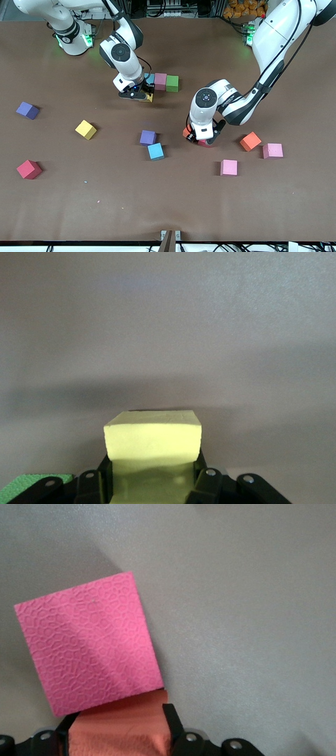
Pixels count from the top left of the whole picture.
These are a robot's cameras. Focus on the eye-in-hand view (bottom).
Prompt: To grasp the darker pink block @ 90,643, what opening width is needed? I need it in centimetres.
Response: 6 cm

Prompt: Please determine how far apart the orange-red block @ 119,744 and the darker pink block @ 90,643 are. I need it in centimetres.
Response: 5 cm

